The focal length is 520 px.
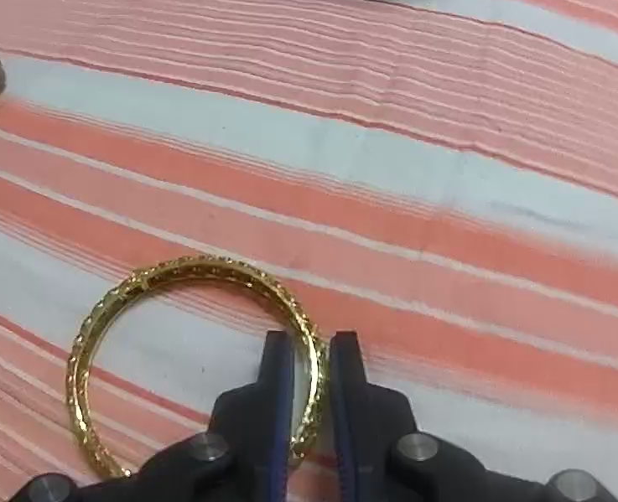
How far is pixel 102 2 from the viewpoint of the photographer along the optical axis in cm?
22.6

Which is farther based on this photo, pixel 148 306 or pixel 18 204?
pixel 18 204

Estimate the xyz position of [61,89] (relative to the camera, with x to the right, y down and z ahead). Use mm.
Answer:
(-103, -66, 189)

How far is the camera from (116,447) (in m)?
0.117

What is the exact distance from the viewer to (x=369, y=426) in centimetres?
9.0

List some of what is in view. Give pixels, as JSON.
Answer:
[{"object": "bangle", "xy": [183, 276]}]

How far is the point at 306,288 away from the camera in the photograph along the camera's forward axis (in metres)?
0.140

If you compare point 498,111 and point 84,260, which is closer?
point 84,260

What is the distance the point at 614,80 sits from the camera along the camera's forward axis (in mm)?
187

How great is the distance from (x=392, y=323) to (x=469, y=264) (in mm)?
30

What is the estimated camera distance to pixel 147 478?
0.240 ft

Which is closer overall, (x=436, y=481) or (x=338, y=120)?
(x=436, y=481)

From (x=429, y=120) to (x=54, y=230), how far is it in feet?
0.435

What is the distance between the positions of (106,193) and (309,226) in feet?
0.222

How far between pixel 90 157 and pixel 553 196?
0.521ft

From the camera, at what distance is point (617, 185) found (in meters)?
0.157

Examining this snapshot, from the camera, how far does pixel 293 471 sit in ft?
0.375

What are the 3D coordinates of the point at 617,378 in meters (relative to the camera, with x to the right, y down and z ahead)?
(0.085, 0.037, 0.122)
